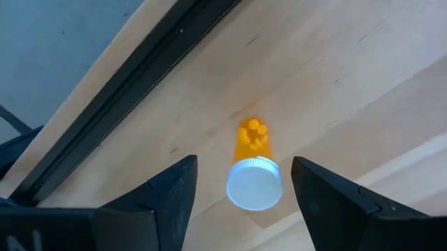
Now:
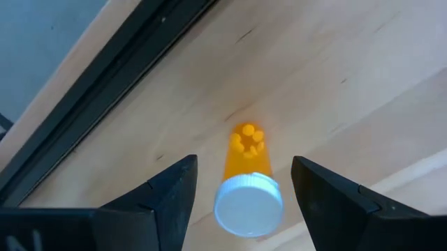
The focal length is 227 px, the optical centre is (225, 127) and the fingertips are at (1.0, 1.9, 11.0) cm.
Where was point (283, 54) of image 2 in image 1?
[284, 58]
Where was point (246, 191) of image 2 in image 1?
[251, 170]
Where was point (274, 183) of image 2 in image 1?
[274, 164]
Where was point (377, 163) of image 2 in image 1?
[369, 154]
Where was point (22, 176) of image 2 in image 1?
[54, 169]
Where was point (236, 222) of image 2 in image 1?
[244, 197]
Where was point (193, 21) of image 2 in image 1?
[206, 32]
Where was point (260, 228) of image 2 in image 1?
[264, 202]
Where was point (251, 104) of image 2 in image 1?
[255, 103]
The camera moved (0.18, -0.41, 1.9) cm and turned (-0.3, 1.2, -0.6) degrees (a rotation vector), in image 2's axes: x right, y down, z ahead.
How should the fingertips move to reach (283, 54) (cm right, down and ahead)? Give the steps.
Match in image 1: (284, 58)
Lens distortion: small
With the camera's turn undone = (284, 58) rotated by (0.3, -1.2, 0.6) degrees = (280, 58)
Shift in y = 58 - 54 = 4 px, too small to triangulate
Depth by eye ≈ 12.7 cm
Right of the camera = (x - centre x) * depth / focal length = (283 - 225) * 12.7 / 227 = 3.2 cm
Down from the camera = (y - centre y) * depth / focal length = (54 - 127) * 12.7 / 227 = -4.1 cm
Offset = (right, down, depth) - fingertips = (3.2, -4.1, 12.7) - (1.0, 1.9, 11.0) = (2.2, -6.0, 1.7) cm
Would the fingertips close on that exact spot? no
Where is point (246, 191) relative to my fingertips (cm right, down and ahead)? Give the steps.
Match in image 1: (251, 170)
Lens distortion: small
With the camera's turn undone = (251, 170) rotated by (0.3, -1.2, 0.6) degrees = (246, 169)
Shift in y = 169 - 191 = -22 px
Pixels from centre = 169 - 127 = 42 px
Depth = (focal length * move down - pixels from centre * move ahead) / shift = (227 * (-0.41) - 42 * 1.9) / (-22) = (-93.07 - 79.8) / (-22) = -172.87 / (-22) = 7.9 cm
Right of the camera = (x - centre x) * depth / focal length = (246 - 225) * 7.9 / 227 = 0.7 cm
Down from the camera = (y - centre y) * depth / focal length = (191 - 127) * 7.9 / 227 = 2.2 cm
Offset = (right, down, depth) - fingertips = (0.7, 2.2, 7.9) - (1.0, 1.9, 11.0) = (-0.3, 0.3, -3.1) cm
Would the fingertips close on that exact spot? maybe
